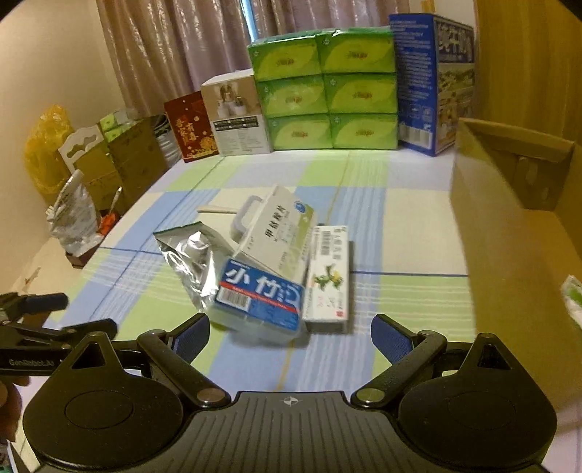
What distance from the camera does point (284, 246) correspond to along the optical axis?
0.28 m

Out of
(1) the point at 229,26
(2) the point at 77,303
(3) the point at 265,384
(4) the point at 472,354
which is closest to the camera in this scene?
(4) the point at 472,354

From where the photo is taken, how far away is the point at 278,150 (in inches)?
22.20

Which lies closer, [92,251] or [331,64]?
[331,64]

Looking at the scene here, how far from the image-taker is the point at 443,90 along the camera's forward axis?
1.213ft

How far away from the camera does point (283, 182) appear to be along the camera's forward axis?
0.46m

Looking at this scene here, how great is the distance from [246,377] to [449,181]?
0.41 metres

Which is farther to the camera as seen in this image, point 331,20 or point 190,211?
point 331,20

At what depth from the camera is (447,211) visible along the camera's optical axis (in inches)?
13.14

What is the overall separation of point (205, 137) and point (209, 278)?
1.431ft

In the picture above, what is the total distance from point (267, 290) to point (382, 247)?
156 millimetres

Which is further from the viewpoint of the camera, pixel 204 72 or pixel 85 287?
pixel 204 72

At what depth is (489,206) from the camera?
0.621ft

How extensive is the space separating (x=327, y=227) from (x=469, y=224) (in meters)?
0.17

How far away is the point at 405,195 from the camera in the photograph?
37.7 cm

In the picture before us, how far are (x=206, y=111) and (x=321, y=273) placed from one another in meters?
0.47

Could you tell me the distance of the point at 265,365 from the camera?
231mm

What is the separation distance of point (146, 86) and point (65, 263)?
1.24 metres

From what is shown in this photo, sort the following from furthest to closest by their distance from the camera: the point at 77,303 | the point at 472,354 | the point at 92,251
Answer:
the point at 92,251 → the point at 77,303 → the point at 472,354

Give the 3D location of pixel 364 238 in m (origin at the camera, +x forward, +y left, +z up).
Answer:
(0.328, -0.092, 0.017)

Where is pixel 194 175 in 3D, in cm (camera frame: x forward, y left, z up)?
(55.3, 20.7, 16.6)

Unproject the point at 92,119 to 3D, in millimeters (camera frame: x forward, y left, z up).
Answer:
(1332, 1342, 905)

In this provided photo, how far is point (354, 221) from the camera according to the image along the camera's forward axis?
1.163ft
